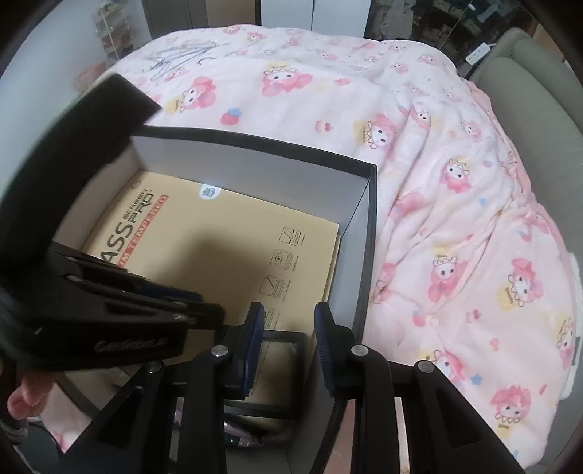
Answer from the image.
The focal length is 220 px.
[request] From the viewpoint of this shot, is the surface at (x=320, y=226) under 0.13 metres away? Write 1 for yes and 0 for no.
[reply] 0
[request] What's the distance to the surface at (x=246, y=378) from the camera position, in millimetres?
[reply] 66 millimetres
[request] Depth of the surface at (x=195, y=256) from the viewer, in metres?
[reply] 0.206 metres
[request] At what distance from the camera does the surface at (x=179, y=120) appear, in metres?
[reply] 0.295 metres
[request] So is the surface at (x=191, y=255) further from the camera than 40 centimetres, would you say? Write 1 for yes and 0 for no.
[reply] 0
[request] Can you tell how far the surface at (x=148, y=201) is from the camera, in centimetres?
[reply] 22.2 centimetres
